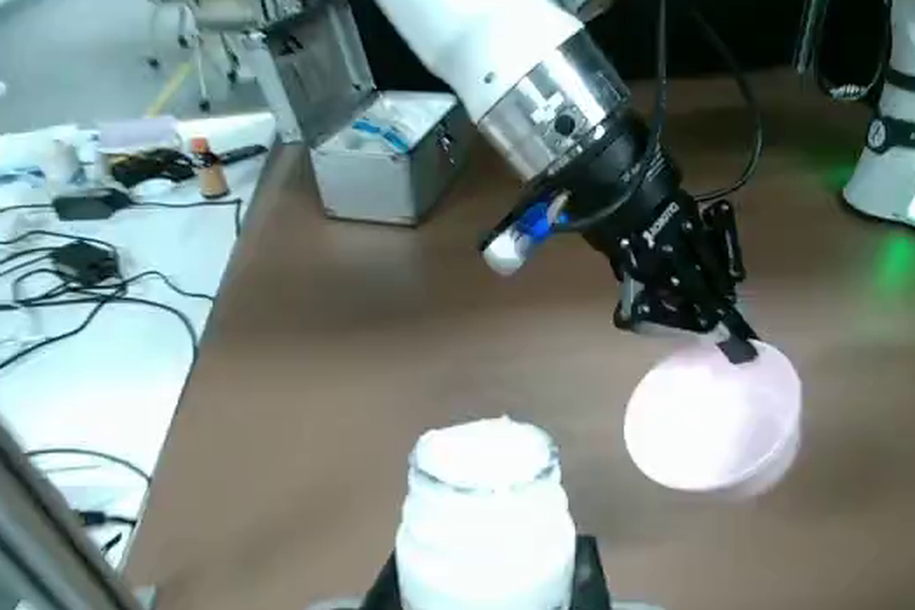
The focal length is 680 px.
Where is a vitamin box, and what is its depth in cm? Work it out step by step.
Location: (485, 577)
Edge pixels: (398, 583), (572, 583)
Apparent size = 572 - 398 = 174 px
Physical size ~ 3.1 cm
Depth = focal length * physical size / apparent size = 680 * 3.1 / 174 = 12.1 cm
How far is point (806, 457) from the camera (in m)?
0.659
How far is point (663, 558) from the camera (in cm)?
57.7
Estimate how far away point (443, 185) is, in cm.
110.7
